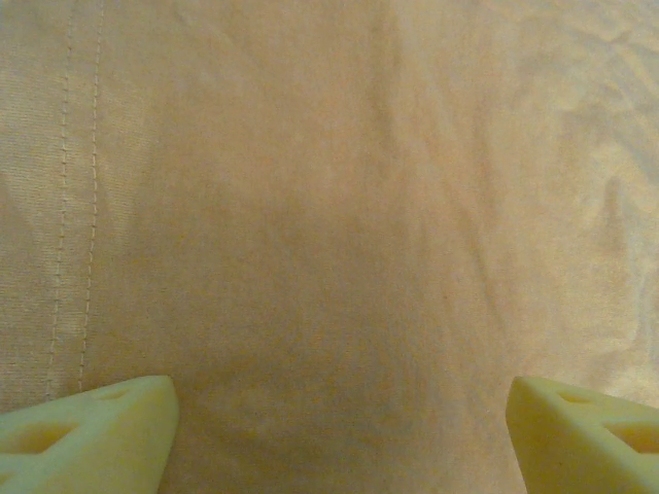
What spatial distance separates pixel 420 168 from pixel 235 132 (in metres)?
0.061

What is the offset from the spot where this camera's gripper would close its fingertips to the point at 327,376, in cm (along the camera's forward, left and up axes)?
(1.9, 0.3, 0.0)

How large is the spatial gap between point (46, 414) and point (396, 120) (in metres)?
0.120

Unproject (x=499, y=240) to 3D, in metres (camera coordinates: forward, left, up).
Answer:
(0.142, -0.058, 0.003)

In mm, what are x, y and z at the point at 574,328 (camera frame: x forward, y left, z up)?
(148, -88, -30)

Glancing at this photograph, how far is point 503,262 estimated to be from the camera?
0.141 m

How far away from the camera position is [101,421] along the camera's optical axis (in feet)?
0.227

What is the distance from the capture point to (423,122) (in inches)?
5.43

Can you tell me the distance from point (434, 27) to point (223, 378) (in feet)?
0.455

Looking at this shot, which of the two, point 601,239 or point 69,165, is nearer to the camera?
point 69,165

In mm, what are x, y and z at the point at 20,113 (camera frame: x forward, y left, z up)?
(94, 74, 32)

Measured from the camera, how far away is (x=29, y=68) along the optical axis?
97 mm

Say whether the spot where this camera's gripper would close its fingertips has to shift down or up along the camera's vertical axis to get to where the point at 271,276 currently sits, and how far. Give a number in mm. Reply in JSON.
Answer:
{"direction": "up", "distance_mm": 27}

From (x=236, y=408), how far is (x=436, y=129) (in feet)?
0.355

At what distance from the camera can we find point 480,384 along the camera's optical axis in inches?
5.09

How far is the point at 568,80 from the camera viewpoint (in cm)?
17.0

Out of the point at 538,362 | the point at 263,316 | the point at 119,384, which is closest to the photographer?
the point at 119,384

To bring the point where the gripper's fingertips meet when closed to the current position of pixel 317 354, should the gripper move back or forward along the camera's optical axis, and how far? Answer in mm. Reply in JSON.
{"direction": "forward", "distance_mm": 18}

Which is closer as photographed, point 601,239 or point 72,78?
point 72,78

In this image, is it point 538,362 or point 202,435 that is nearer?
point 202,435

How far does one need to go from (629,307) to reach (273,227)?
0.466 feet

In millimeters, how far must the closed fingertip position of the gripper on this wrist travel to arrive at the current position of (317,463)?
27

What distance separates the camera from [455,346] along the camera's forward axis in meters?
0.128

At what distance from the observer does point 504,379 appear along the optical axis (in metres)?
0.133

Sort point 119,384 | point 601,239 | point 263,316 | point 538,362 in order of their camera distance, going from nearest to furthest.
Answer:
1. point 119,384
2. point 263,316
3. point 538,362
4. point 601,239

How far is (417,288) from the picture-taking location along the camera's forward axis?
0.126m
